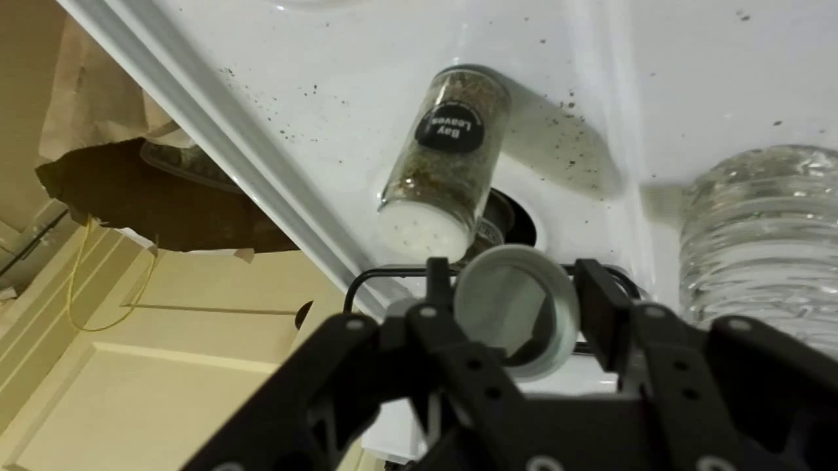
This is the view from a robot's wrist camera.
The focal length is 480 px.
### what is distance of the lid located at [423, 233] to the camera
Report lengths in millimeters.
189

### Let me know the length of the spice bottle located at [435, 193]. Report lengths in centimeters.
9.2

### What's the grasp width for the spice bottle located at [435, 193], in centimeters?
3.8

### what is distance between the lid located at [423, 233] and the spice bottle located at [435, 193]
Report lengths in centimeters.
1.8

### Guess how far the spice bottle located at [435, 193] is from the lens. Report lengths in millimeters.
179

